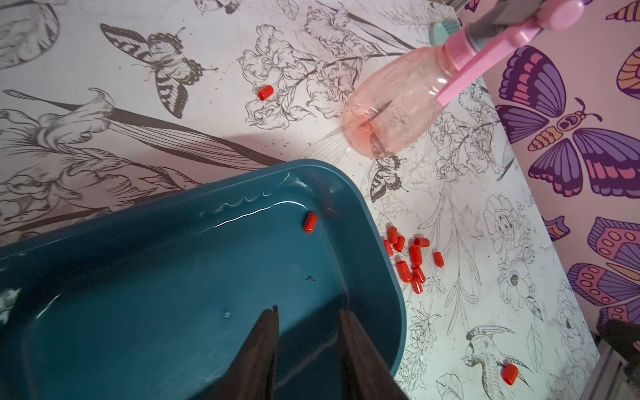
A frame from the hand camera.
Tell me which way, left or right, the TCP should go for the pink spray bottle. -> Right.
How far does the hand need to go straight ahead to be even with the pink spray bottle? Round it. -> Around 15 cm.
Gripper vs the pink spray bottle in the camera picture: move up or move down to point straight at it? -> Up.
